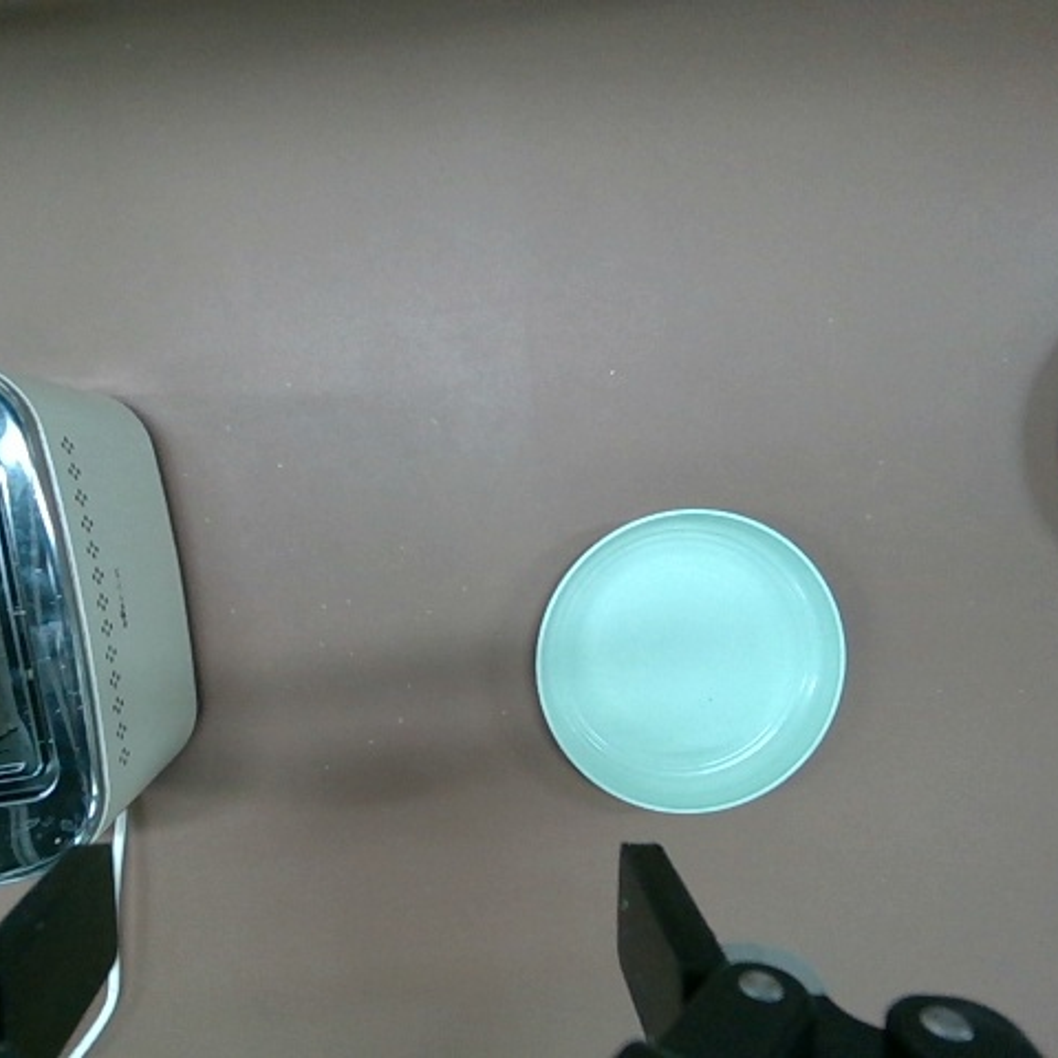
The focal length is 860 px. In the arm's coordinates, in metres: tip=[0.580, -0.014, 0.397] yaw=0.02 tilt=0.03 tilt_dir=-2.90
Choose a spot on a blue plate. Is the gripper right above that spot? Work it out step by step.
Blue plate: at (693, 651)
Where the gripper would land: (427, 573)
Error right in the picture ≈ 0.175 m
Error up in the picture ≈ -0.054 m
Picture right, in the arm's axes = (cos(yaw), sin(yaw)) = (cos(0.02), sin(0.02)) = (1.000, 0.020)
Picture up, in the arm's axes = (-sin(yaw), cos(yaw)) = (-0.020, 1.000)
Move = error right × picture right + error up × picture up = 0.175 × (1.000, 0.020) + (-0.054) × (-0.020, 1.000) = (0.176, -0.051) m
Goal = tip + move = (0.580, -0.014) + (0.176, -0.051) = (0.756, -0.065) m
Length of the move = √(0.176² + (-0.051)²) = 0.183 m
Lined up (within 0.02 m)? 0.183 ≥ 0.02, so no
